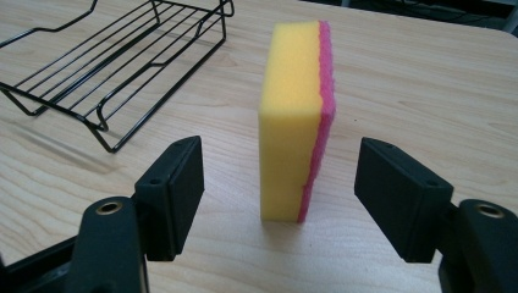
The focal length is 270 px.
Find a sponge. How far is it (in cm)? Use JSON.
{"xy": [296, 122], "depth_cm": 11.5}
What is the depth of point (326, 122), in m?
0.114
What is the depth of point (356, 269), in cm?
16.7
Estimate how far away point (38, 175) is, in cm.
21.9
